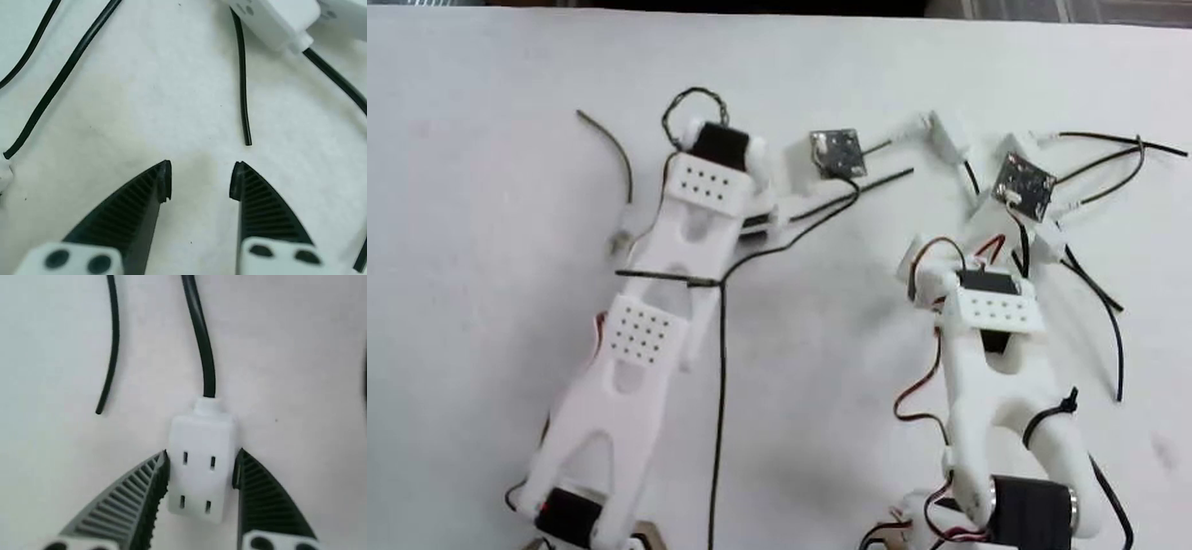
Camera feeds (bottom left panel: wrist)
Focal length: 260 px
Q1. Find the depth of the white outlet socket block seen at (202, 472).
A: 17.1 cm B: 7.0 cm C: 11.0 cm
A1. C

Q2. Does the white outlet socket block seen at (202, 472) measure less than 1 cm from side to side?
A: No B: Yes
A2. A

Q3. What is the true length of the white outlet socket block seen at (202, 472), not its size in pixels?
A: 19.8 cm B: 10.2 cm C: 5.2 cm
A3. C

